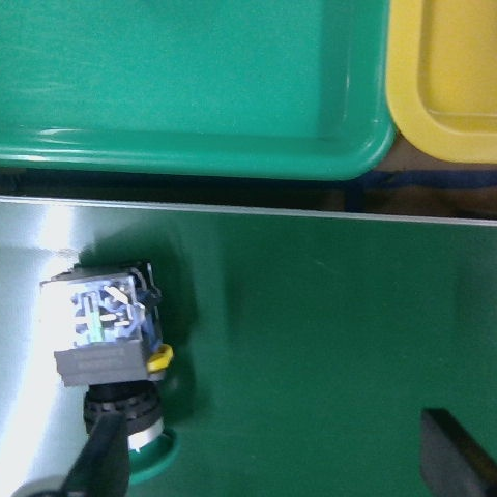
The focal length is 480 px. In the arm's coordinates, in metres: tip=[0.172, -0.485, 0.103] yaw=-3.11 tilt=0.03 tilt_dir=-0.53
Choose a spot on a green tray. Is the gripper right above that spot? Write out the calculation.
Green tray: pixel (261, 88)
Where the gripper would land: (266, 381)
Offset right in the picture: about 0.001 m
Offset up in the picture: about 0.130 m
Picture right, in the arm's axes = (cos(yaw), sin(yaw)) = (cos(-3.11), sin(-3.11)) = (-1.000, -0.032)
Picture up, in the arm's axes = (-sin(yaw), cos(yaw)) = (0.032, -1.000)
Move = offset right * picture right + offset up * picture up = 0.001 * (-1.000, -0.032) + 0.130 * (0.032, -1.000) = (0.003, -0.130) m
New position = tip + move = (0.172, -0.485) + (0.003, -0.130) = (0.175, -0.615) m
Distance to move = sqrt(0.003^2 + (-0.130)^2) = 0.130 m
Lined up (within 0.02 m)? 0.130 >= 0.02, so no
